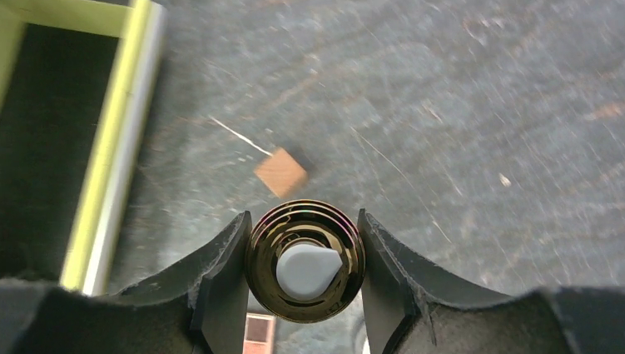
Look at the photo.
The range offset of the spot at pixel (50, 26) beyond the spot at pixel (396, 330) is 24.4 cm.
The Euclidean distance from the spot at pixel (50, 26) to the spot at pixel (396, 330) measures 39.7 cm.
The z-distance from the camera to the spot at pixel (500, 151) is 31.2 cm.
Looking through the camera, the spot at pixel (256, 13) is about 34.4 cm away.
Between the spot at pixel (572, 276) and the spot at pixel (422, 5), the one more in the foreground is the spot at pixel (572, 276).
The segment joining the spot at pixel (572, 276) and the spot at pixel (226, 129) has a length of 31.6 cm.
The depth of the spot at pixel (226, 129) is 32.4 cm.
